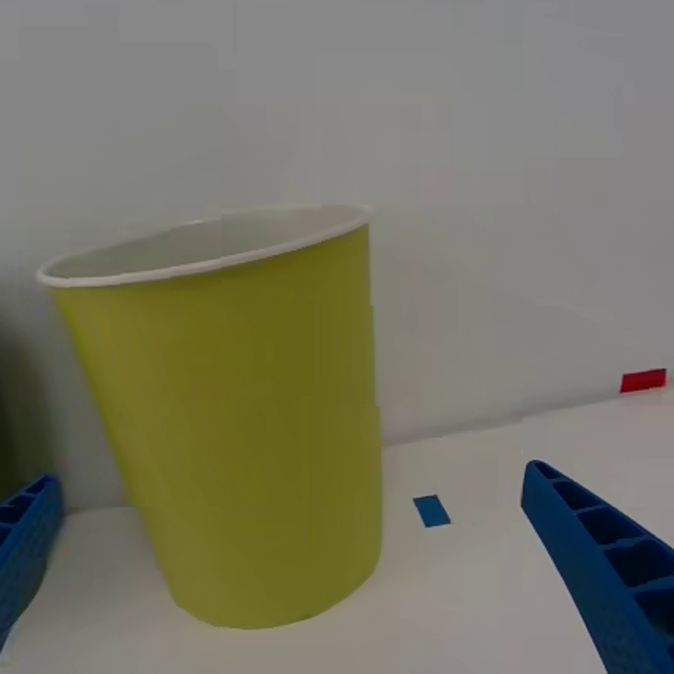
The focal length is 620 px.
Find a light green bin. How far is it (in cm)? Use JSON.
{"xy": [237, 418], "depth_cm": 32.8}
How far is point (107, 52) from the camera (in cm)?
44.7
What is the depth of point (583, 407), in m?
0.571
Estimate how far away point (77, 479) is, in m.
0.540
